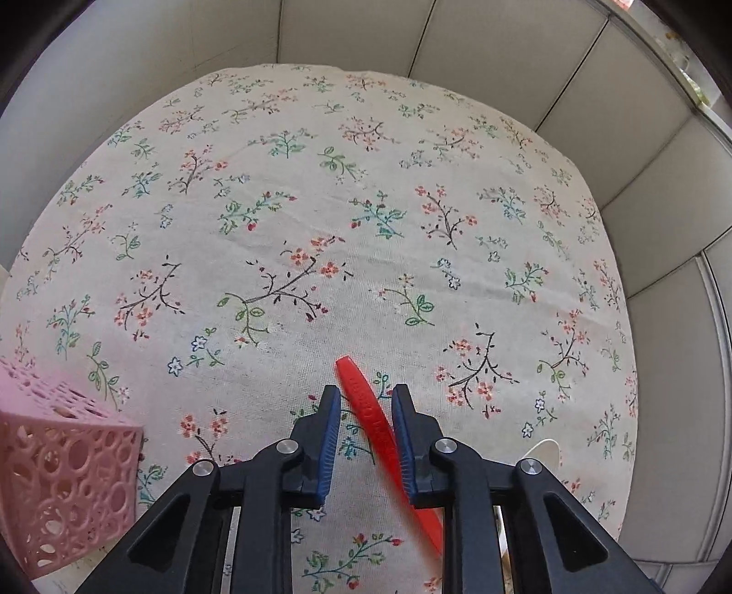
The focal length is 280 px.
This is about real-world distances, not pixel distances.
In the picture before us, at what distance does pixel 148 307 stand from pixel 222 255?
0.183ft

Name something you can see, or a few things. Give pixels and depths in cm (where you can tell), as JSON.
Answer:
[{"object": "red spoon", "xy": [366, 411], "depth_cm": 13.0}, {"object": "pink basket", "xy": [60, 480]}, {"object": "floral tablecloth", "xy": [320, 206], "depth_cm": 17.5}]

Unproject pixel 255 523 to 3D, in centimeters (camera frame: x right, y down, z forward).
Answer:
(-2.5, 4.6, 4.7)

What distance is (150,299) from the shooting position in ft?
0.426

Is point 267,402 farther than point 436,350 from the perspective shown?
No

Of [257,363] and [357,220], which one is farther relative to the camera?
[357,220]

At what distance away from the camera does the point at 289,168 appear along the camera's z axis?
18.2cm

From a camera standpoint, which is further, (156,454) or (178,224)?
(178,224)

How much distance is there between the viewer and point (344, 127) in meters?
0.209

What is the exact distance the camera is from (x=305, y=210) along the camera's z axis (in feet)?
0.561

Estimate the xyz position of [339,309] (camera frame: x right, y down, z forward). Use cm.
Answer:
(-1.5, -0.6, 15.1)

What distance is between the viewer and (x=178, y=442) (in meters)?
0.108

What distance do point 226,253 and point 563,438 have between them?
0.248 metres

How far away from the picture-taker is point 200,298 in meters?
0.138

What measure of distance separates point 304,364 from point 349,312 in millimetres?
37

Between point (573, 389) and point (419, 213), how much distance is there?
0.171m

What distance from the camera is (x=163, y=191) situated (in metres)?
0.157

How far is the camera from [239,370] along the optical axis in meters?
0.128
